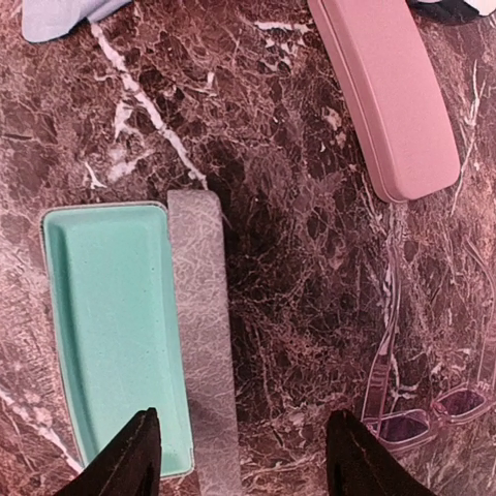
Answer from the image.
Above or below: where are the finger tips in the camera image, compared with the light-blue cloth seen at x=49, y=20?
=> Below.
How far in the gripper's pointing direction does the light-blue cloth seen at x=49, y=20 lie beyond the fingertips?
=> About 131 mm.
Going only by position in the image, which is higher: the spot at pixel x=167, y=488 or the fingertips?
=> The fingertips.
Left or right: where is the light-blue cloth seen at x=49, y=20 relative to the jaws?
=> Left.
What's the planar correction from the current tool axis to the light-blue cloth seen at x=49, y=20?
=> Left by 111 mm and up by 139 mm.
